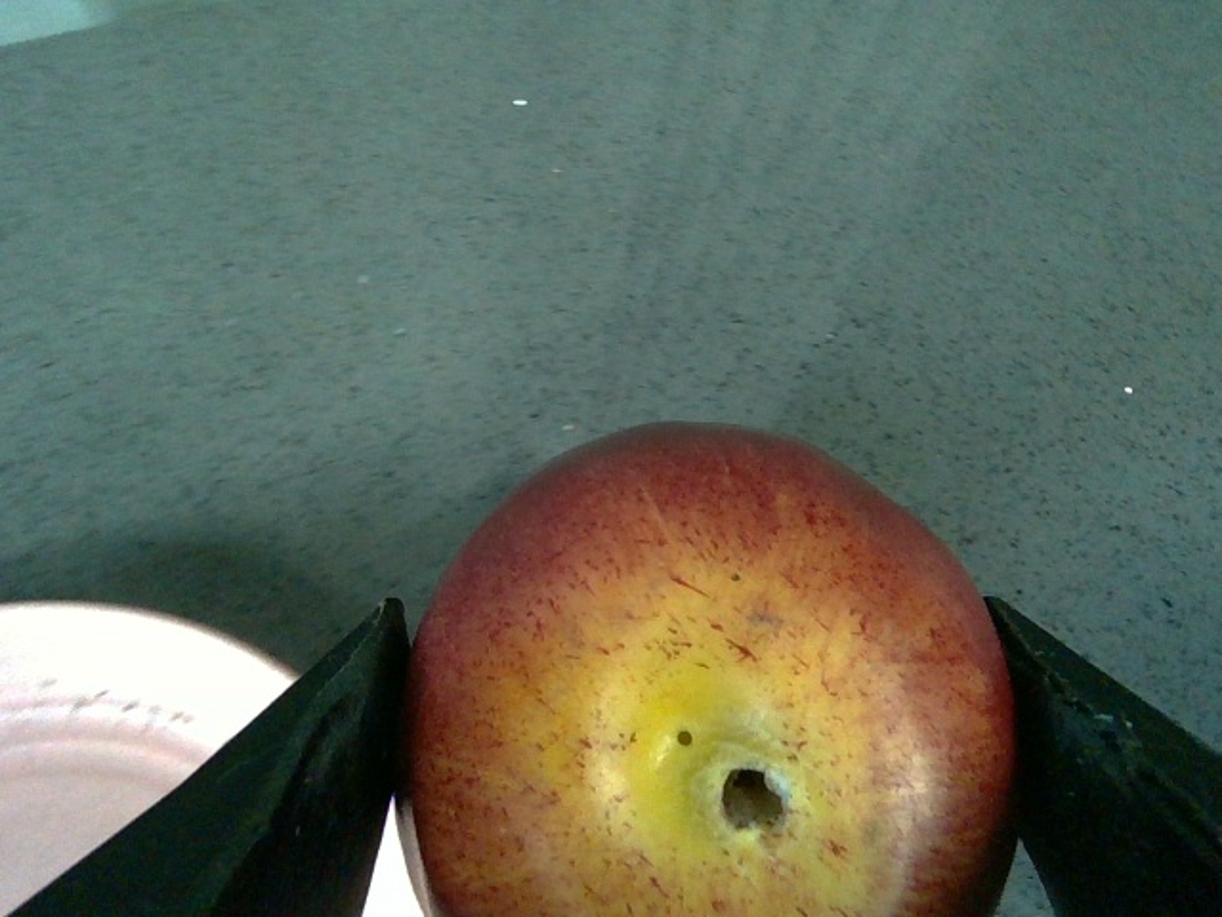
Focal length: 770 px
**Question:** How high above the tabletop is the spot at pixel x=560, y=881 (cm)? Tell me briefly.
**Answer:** It's 14.3 centimeters up.

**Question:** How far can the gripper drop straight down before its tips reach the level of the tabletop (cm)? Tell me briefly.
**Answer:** I'd estimate 12.5 centimeters.

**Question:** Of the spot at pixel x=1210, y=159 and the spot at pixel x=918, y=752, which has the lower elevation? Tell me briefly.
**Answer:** It's the spot at pixel x=1210, y=159.

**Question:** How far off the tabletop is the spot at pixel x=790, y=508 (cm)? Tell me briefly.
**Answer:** It's 15.4 centimeters up.

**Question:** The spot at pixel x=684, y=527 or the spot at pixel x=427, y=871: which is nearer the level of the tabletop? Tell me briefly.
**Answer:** The spot at pixel x=427, y=871 is lower.

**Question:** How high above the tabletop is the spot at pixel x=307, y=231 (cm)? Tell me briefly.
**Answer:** It's 0.0 centimeters up.

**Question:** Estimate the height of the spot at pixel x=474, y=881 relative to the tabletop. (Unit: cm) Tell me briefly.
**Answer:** It's 13.8 centimeters up.

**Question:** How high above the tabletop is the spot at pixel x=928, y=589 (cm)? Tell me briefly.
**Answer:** Its height is 15.1 centimeters.

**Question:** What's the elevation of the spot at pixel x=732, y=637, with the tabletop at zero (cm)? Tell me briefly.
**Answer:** It's 15.2 centimeters up.

